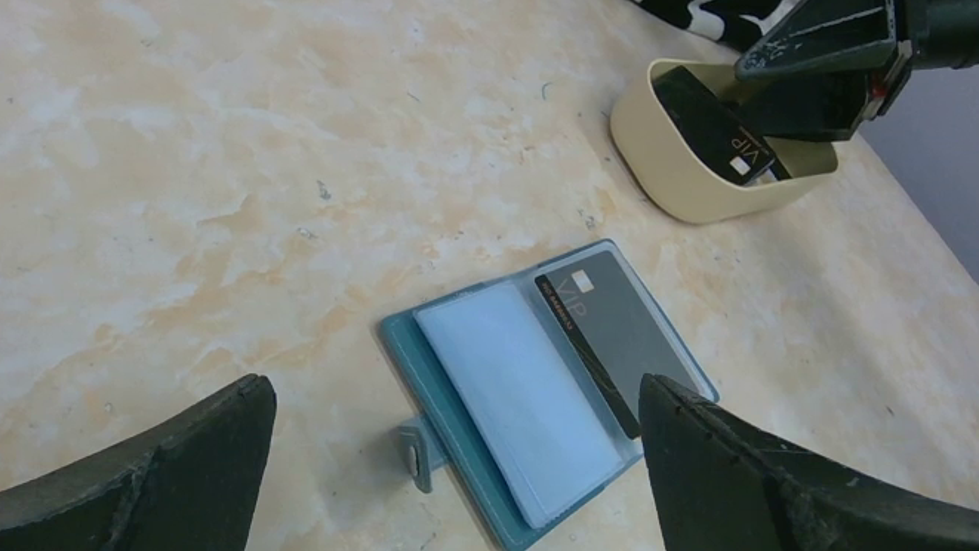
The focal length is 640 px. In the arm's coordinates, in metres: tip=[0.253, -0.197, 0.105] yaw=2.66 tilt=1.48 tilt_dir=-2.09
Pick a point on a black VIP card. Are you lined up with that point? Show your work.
Black VIP card: pixel (602, 311)
Going straight down, the gripper lands at: (333, 502)
Error right in the image ~ 0.116 m
Error up in the image ~ 0.104 m
Image right, in the arm's axes = (cos(yaw), sin(yaw)) = (cos(2.66), sin(2.66)) = (-0.886, 0.463)
Image up, in the arm's axes = (-sin(yaw), cos(yaw)) = (-0.463, -0.886)
Move = error right * image right + error up * image up = 0.116 * (-0.886, 0.463) + 0.104 * (-0.463, -0.886) = (-0.151, -0.038) m
New position = tip + move = (0.253, -0.197) + (-0.151, -0.038) = (0.102, -0.235) m
Distance to move = sqrt((-0.151)**2 + (-0.038)**2) = 0.156 m
Lined up (within 0.02 m)? 0.156 >= 0.02, so no
